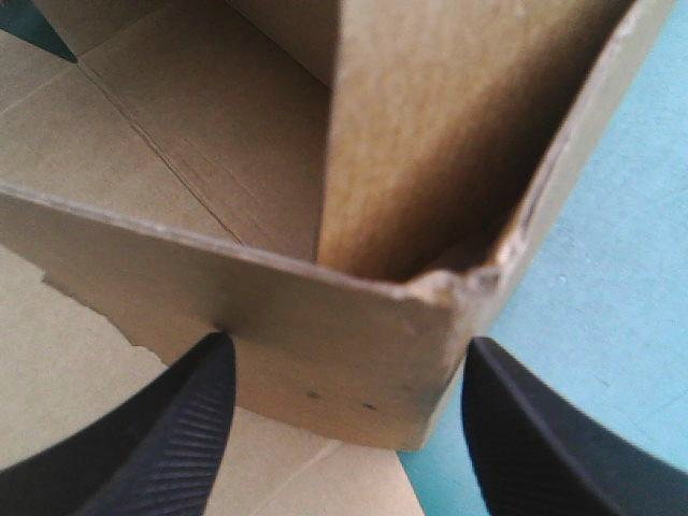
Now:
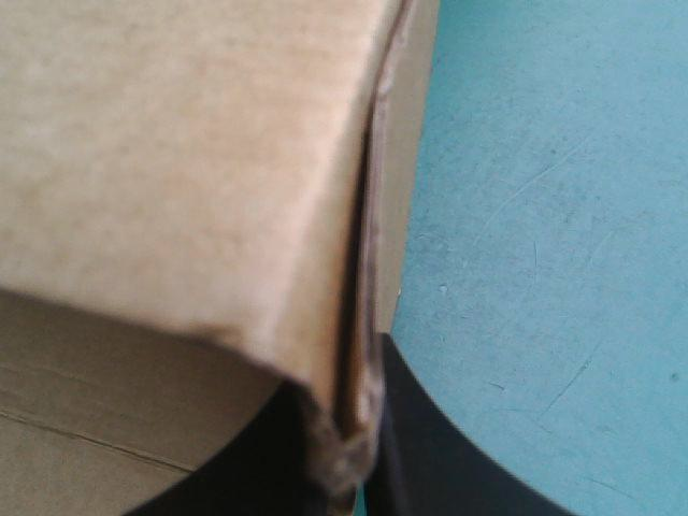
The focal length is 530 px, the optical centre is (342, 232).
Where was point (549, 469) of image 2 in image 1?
hidden
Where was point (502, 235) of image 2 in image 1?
[630, 242]
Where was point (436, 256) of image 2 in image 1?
[560, 247]
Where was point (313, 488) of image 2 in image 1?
on the gripper
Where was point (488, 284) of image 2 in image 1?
[609, 284]
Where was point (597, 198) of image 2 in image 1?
out of view
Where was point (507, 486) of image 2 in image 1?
on the gripper
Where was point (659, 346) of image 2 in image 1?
out of view
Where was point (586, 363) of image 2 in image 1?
out of view
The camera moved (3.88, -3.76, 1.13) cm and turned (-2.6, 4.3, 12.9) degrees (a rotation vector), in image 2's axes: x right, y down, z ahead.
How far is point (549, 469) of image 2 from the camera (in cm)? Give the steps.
Same point in image 1: hidden, so can't triangulate
Estimated depth ≈ 22.0 cm
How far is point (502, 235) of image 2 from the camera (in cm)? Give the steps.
Same point in image 1: (630, 242)
Lens distortion: small
Without the rotation = (630, 242) rotated by (2.6, -4.3, -12.9) degrees = (574, 160)
Parallax in y = 160 − 235 = -75 px
Pixels from centre = 160 − 232 = -72 px
Depth = (focal length × move down − pixels from centre × move ahead) ÷ parallax = (530 × (-3.76) − (-72) × 1.13) ÷ (-75) = (-1992.8 − (-81.36)) ÷ (-75) = -1911.44 ÷ (-75) = 25.5 cm
